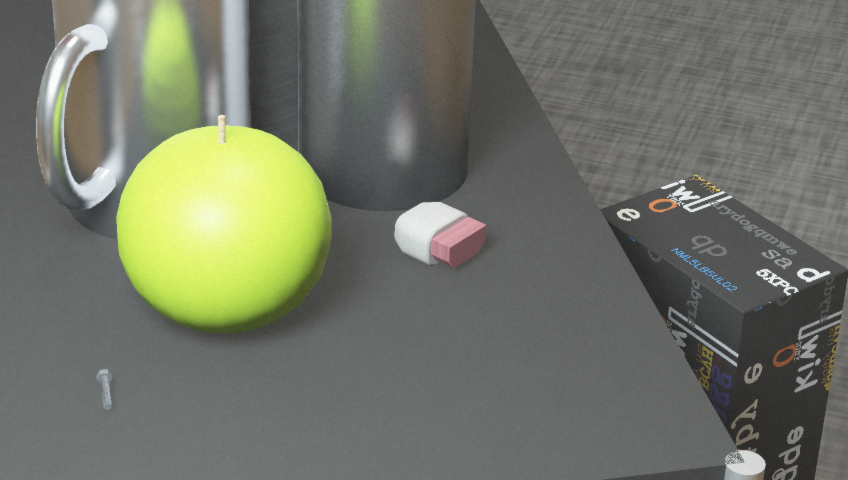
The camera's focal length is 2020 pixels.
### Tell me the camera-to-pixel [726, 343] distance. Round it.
0.85 m

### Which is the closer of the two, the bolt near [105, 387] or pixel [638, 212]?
The bolt near [105, 387]

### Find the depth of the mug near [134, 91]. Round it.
0.76 m

